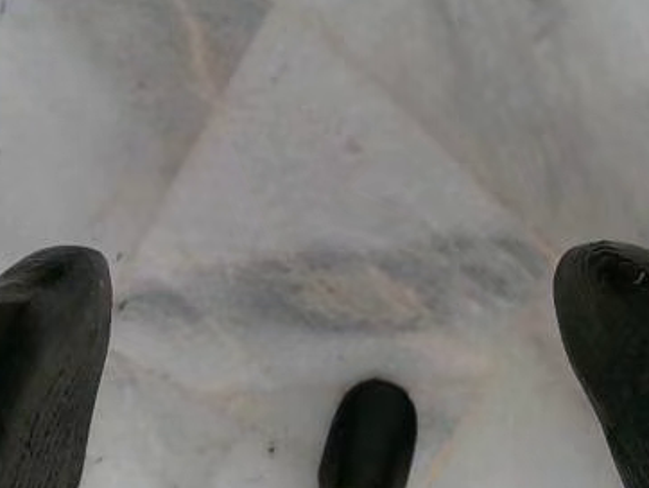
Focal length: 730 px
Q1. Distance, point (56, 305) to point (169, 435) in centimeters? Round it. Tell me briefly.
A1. My estimate is 62 cm.

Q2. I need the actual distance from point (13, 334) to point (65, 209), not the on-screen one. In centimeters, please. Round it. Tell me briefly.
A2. ~65 cm

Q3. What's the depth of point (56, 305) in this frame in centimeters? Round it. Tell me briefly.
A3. Close to 8 cm.

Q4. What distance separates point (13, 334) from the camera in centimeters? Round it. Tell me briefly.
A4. Maybe 7 cm.

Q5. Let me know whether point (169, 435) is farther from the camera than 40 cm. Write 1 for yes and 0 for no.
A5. 1

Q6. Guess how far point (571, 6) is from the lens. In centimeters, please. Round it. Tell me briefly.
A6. I'd estimate 69 cm.

